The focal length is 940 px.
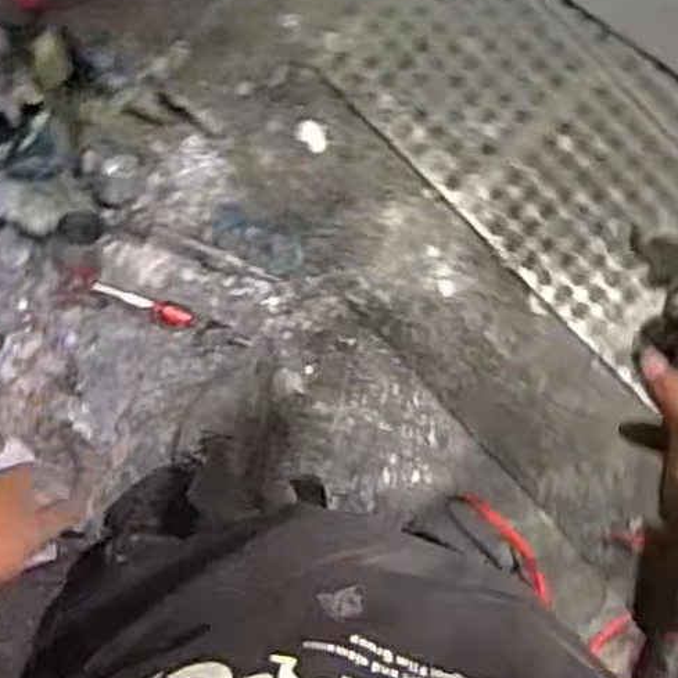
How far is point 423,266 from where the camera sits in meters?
1.420

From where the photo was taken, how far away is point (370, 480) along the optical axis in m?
1.414

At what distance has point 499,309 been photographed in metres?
1.427

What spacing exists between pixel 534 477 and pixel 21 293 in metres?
0.818

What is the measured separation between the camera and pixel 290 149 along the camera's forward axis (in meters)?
1.417

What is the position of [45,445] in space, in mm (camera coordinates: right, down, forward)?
(-452, 164, 1412)

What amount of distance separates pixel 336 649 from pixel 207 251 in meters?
1.115

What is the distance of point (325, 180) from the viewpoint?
55.99 inches

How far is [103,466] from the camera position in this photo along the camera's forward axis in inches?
55.60

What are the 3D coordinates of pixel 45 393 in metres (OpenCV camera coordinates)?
(-0.450, 0.083, 1.408)

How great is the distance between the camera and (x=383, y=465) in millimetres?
1417

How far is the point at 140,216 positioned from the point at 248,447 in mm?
379

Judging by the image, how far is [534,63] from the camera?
4.593 ft

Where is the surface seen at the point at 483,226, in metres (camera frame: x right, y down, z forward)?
(0.213, -0.166, 1.417)

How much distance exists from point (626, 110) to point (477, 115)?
21.6 cm

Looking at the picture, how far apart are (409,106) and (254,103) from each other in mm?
229

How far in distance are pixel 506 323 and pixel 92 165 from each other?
654 mm

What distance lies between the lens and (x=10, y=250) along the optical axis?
133.2 centimetres
